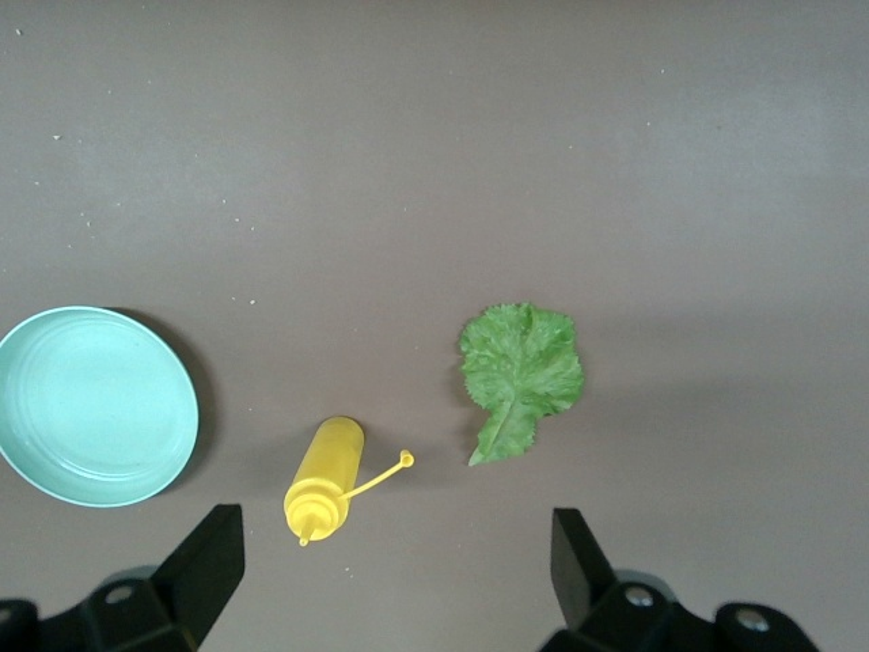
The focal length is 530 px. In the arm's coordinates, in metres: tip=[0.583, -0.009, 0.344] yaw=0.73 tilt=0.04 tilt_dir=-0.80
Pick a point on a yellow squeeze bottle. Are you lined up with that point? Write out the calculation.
Yellow squeeze bottle: at (321, 492)
Where the gripper would land: (422, 334)
Error right in the picture ≈ -0.074 m
Error up in the picture ≈ -0.091 m
Picture right, in the arm's axes = (cos(yaw), sin(yaw)) = (cos(0.73), sin(0.73)) = (0.745, 0.667)
Picture up, in the arm's axes = (-sin(yaw), cos(yaw)) = (-0.667, 0.745)
Move = error right × picture right + error up × picture up = -0.074 × (0.745, 0.667) + (-0.091) × (-0.667, 0.745) = (0.006, -0.117) m
Goal = tip + move = (0.583, -0.009) + (0.006, -0.117) = (0.589, -0.126) m
Length of the move = √(0.006² + (-0.117)²) = 0.117 m
Lined up (within 0.02 m)? 0.117 ≥ 0.02, so no
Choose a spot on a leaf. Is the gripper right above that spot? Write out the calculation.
Leaf: at (520, 367)
Where the gripper would land: (422, 334)
Error right in the picture ≈ 0.092 m
Error up in the picture ≈ -0.032 m
Picture right, in the arm's axes = (cos(yaw), sin(yaw)) = (cos(0.73), sin(0.73)) = (0.745, 0.667)
Picture up, in the arm's axes = (-sin(yaw), cos(yaw)) = (-0.667, 0.745)
Move = error right × picture right + error up × picture up = 0.092 × (0.745, 0.667) + (-0.032) × (-0.667, 0.745) = (0.090, 0.038) m
Goal = tip + move = (0.583, -0.009) + (0.090, 0.038) = (0.673, 0.029) m
Length of the move = √(0.090² + 0.038²) = 0.098 m
Lined up (within 0.02 m)? 0.098 ≥ 0.02, so no
